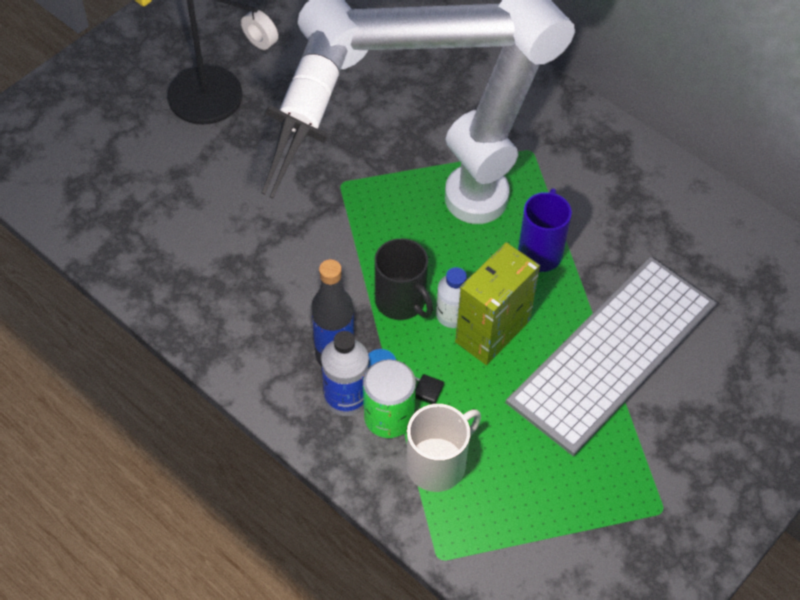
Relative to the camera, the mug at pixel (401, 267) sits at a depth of 209 cm.
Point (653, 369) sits 202 cm from the camera.
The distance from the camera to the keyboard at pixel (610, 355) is 202 cm.
